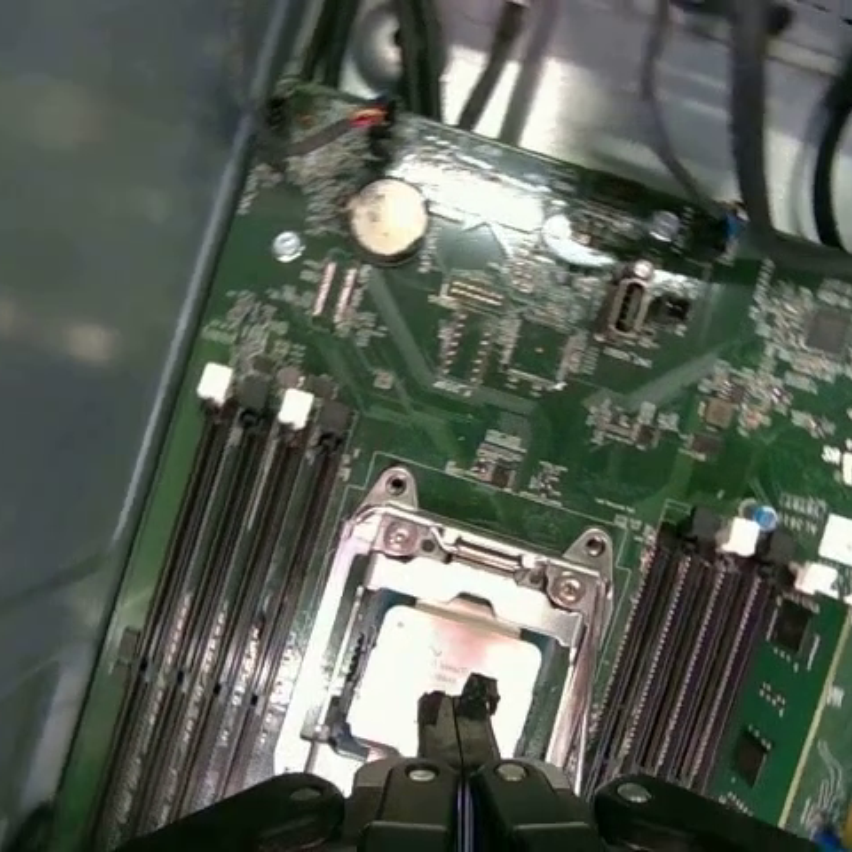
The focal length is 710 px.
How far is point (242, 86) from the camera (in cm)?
15.8
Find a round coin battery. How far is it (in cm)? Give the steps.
Location: (387, 217)
Edge pixels: (387, 180), (387, 260)
Size in pixels = 260 − 180 = 80 px
Real size ≈ 2.1 cm
Distance = focal length × real size / size in pixels = 710 × 2.1 / 80 = 18.6 cm
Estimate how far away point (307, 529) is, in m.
0.188
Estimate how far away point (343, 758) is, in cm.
18.7
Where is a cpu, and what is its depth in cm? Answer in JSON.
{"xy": [425, 648], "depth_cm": 18.3}
